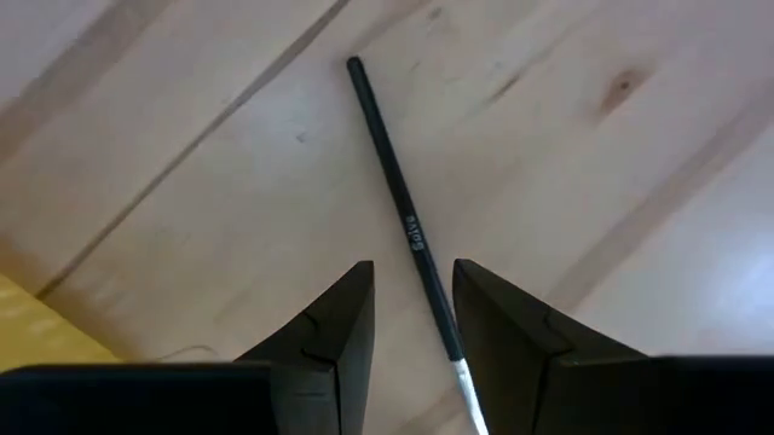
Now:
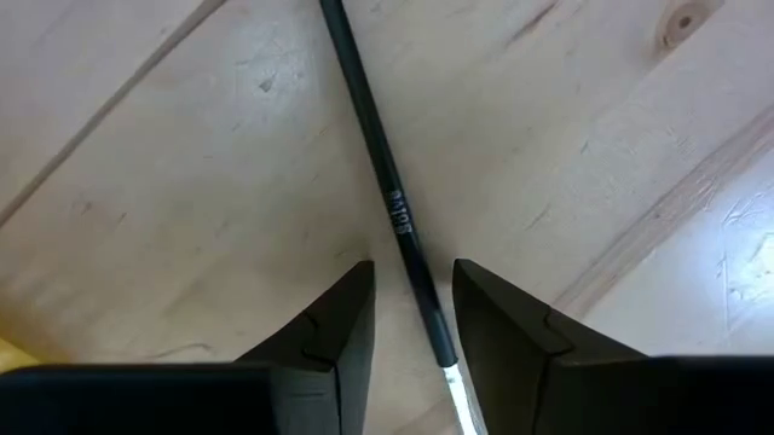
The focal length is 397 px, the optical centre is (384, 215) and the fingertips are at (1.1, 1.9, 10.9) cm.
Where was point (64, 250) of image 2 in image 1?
[140, 267]
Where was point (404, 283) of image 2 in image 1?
[418, 287]
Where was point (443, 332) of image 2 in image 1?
[452, 330]
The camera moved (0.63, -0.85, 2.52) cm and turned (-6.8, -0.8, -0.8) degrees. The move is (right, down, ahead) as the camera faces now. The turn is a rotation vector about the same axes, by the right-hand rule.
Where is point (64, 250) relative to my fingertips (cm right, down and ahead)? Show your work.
Same point in image 1: (140, 267)
Lens distortion: small
Corrected for the turn = (140, 267) rotated by (6.8, 0.8, 0.8) degrees = (149, 216)
Parallax in x = 149 - 64 = 85 px
Pixels from centre = 149 - 384 = -235 px
Depth = (focal length * move right - pixels from centre * move ahead) / parallax = (397 * 0.63 - (-235) * 2.52) / 85 = (250.11 - (-592.2)) / 85 = 842.31 / 85 = 9.9 cm
Right of the camera = (x - centre x) * depth / focal length = (64 - 384) * 9.9 / 397 = -8.0 cm
Down from the camera = (y - centre y) * depth / focal length = (250 - 215) * 9.9 / 397 = 0.9 cm
Offset = (right, down, depth) - fingertips = (-8.0, 0.9, 9.9) - (1.1, 1.9, 10.9) = (-9.1, -1.0, -1.0) cm
Between the fingers? no
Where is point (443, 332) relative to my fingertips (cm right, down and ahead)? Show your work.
Same point in image 1: (452, 330)
Lens distortion: small
Corrected for the turn = (452, 330) rotated by (6.8, 0.8, 0.8) degrees = (455, 282)
Parallax in y = 282 - 332 = -50 px
Pixels from centre = 282 - 215 = 67 px
Depth = (focal length * move down - pixels from centre * move ahead) / parallax = (397 * (-0.85) - 67 * 2.52) / (-50) = (-337.45 - 168.84) / (-50) = -506.29 / (-50) = 10.1 cm
Right of the camera = (x - centre x) * depth / focal length = (443 - 384) * 10.1 / 397 = 1.5 cm
Down from the camera = (y - centre y) * depth / focal length = (332 - 215) * 10.1 / 397 = 3.0 cm
Offset = (right, down, depth) - fingertips = (1.5, 3.0, 10.1) - (1.1, 1.9, 10.9) = (0.4, 1.1, -0.8) cm
Between the fingers? yes
